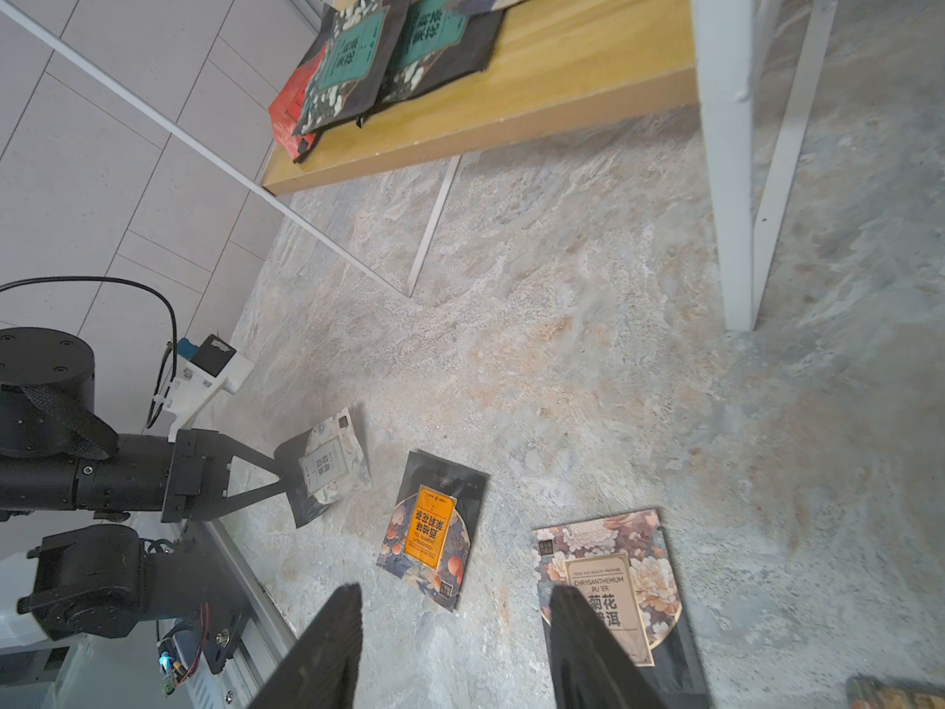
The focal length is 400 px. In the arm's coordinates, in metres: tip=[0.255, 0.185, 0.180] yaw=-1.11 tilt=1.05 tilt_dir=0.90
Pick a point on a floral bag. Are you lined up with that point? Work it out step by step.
Floral bag: pixel (611, 590)
Spot straight below the gripper: (634, 589)
Offset right in the image ≈ -0.013 m
Offset up in the image ≈ 0.000 m
Image right, in the arm's axes = (cos(yaw), sin(yaw)) = (cos(-1.11), sin(-1.11)) = (0.445, -0.896)
Image up, in the arm's axes = (-sin(yaw), cos(yaw)) = (0.896, 0.445)
Move = offset right · image right + offset up · image up = -0.013 · (0.445, -0.896) + 0.000 · (0.896, 0.445) = (-0.006, 0.012) m
New position = tip + move = (0.255, 0.185) + (-0.006, 0.012) = (0.249, 0.197) m
Distance to move = √((-0.006)² + 0.012²) = 0.013 m
Lined up (within 0.02 m)? 0.013 < 0.02, so yes
